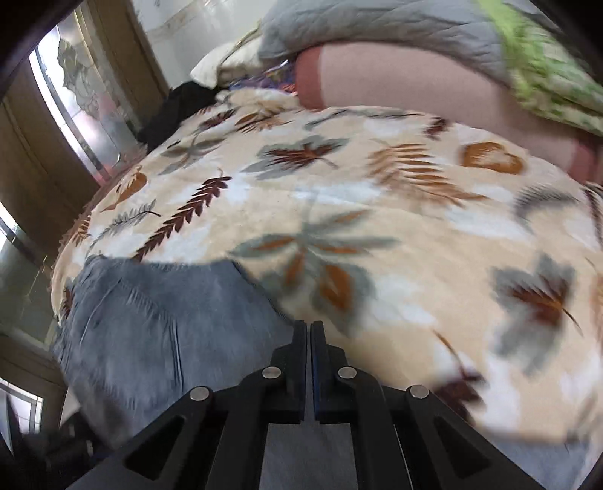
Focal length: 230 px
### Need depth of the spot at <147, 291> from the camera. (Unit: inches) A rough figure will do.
7 in

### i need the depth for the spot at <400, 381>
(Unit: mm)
146 mm

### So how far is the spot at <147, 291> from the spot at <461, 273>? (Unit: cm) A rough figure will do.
30 cm

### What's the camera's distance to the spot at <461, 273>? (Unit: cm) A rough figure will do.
18 cm

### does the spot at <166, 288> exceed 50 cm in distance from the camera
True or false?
false

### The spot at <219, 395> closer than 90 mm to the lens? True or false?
true

